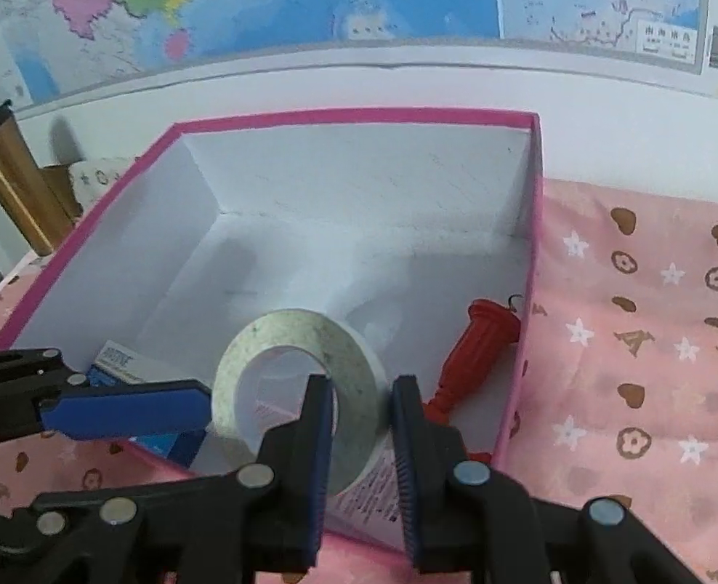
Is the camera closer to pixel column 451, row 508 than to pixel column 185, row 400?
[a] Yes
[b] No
[a] Yes
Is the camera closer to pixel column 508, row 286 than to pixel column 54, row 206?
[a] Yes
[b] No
[a] Yes
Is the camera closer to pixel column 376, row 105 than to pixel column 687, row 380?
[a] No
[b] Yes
[a] No
